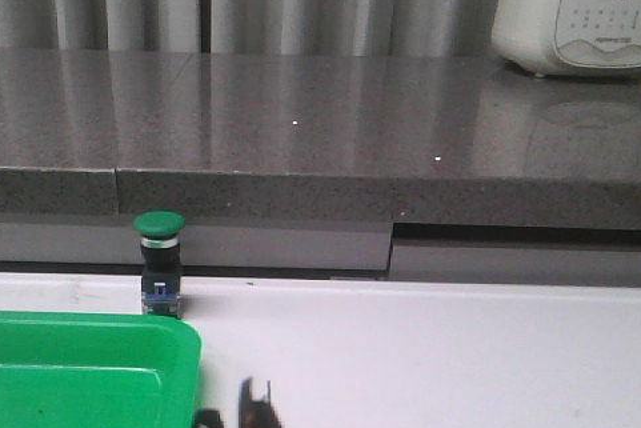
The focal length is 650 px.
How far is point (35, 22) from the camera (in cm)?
111.1
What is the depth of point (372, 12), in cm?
107.2
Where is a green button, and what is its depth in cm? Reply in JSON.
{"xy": [157, 226], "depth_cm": 47.2}
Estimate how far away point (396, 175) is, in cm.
51.4
